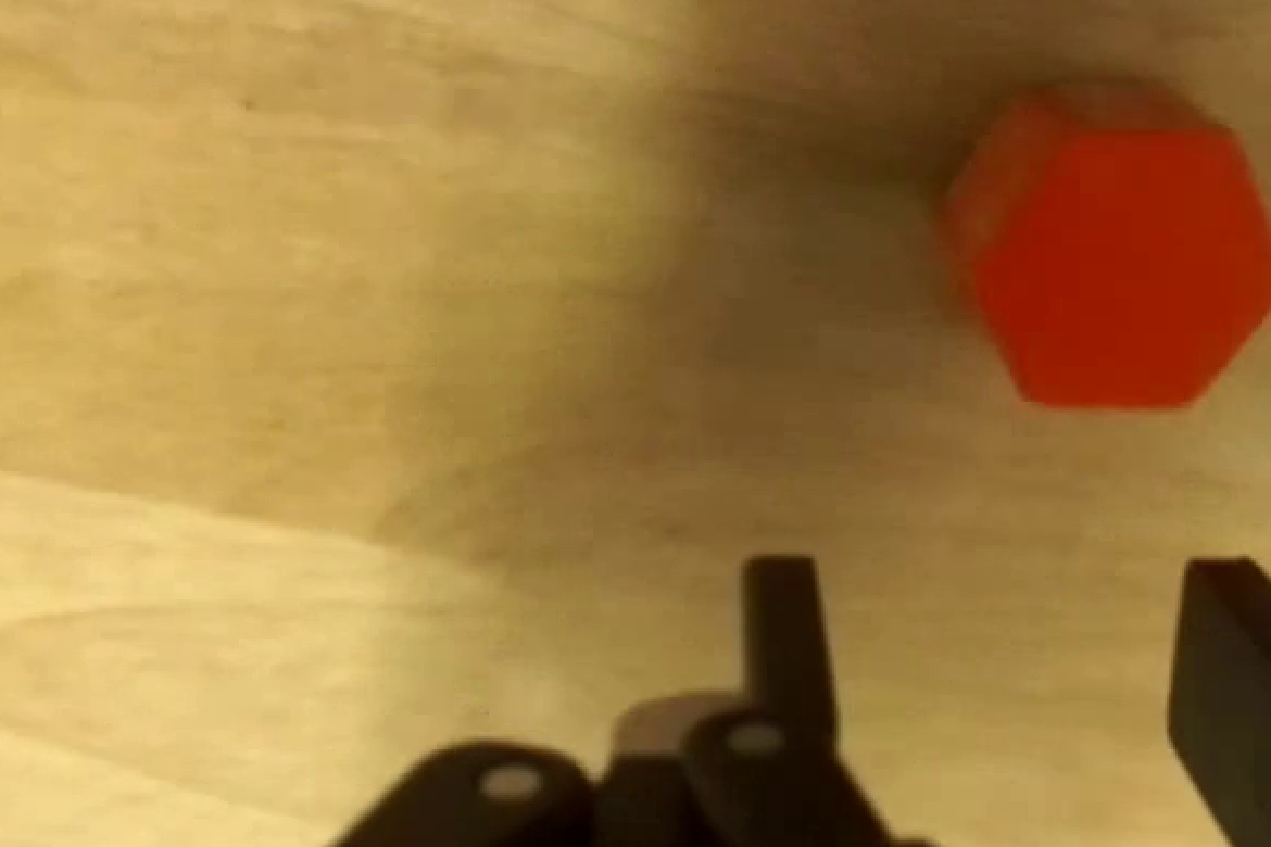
Depth to the red block, please.
=> 179 mm
Planning a pinch grasp: is the red block narrower than the 20 mm finger gap? Answer yes or no.
=> no
